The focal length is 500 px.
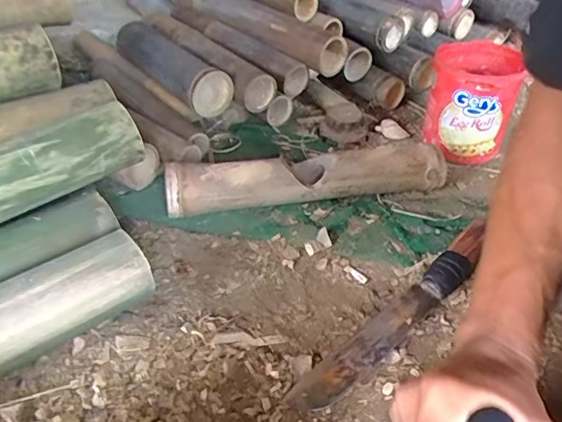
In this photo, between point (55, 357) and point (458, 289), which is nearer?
point (55, 357)

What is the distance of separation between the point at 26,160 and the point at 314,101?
23.66 inches

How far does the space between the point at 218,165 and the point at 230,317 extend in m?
0.20

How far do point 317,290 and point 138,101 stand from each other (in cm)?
43.1

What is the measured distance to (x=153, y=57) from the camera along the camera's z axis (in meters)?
0.81

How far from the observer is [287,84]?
85.1cm

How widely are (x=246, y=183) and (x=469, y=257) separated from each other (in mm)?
289

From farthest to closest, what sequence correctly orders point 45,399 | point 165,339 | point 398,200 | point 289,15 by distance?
1. point 289,15
2. point 398,200
3. point 165,339
4. point 45,399

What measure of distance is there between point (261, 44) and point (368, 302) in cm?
51.7

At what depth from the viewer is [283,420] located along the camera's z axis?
46.0 cm

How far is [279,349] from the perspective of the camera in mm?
520

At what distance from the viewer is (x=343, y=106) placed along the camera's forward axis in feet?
2.85

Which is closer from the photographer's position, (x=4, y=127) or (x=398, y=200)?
(x=4, y=127)

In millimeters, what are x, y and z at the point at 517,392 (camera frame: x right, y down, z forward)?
(129, 99, 274)

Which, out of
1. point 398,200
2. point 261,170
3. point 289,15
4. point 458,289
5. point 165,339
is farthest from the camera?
point 289,15

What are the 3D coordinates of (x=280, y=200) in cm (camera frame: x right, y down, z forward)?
(-0.1, -1.4, 68.2)

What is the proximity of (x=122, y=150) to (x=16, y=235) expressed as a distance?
0.14m

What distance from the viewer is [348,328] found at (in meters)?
0.55

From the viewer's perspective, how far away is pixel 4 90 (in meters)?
0.56

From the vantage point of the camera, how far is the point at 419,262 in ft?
2.06

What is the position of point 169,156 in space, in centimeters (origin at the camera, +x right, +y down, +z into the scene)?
(-15.7, -7.7, 71.0)

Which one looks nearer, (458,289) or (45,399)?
(45,399)

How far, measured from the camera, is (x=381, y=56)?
37.29 inches
